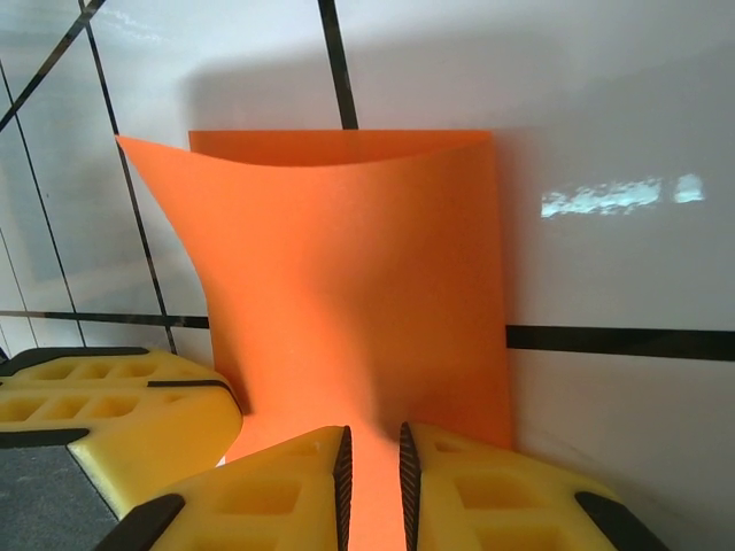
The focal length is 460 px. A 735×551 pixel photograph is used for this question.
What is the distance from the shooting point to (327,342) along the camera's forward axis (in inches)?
3.86

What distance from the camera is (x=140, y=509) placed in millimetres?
61

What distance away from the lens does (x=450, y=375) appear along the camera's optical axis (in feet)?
0.262

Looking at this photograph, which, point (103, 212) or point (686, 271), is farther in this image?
point (103, 212)

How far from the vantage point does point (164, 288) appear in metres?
0.151

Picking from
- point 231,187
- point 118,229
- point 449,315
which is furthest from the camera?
point 118,229

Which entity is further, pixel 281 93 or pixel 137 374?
pixel 137 374

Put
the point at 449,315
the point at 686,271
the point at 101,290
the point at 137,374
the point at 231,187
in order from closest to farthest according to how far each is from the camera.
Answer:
the point at 686,271 < the point at 449,315 < the point at 231,187 < the point at 137,374 < the point at 101,290

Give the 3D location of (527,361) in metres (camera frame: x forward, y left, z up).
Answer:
(0.073, -0.026, -0.013)

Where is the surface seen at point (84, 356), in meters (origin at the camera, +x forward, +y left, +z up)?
(0.144, 0.090, -0.024)

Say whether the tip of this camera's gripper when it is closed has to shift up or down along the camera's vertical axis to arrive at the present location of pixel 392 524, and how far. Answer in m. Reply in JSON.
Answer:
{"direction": "down", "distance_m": 0.021}

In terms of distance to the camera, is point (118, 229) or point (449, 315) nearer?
point (449, 315)

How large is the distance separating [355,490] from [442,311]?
0.186 feet

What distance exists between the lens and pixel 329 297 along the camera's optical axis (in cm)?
9.3

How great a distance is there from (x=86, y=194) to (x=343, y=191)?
0.471 feet

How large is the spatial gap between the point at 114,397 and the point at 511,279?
0.109m

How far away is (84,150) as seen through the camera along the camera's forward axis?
6.57 inches

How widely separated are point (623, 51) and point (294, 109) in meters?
0.060

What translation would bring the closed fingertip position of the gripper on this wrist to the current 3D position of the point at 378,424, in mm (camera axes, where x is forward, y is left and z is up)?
(3, 0, 4)

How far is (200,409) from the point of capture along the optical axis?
0.122 metres

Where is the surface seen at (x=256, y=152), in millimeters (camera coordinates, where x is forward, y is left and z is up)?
(101, 25, 29)

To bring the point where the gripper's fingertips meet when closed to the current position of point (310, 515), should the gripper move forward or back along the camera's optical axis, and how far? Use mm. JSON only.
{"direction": "back", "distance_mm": 34}

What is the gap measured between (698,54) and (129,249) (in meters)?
0.167

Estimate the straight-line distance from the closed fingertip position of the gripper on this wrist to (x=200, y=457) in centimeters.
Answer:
5.7

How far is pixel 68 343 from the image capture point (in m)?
0.245

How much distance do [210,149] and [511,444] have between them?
0.314 ft

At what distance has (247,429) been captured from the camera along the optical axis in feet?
0.451
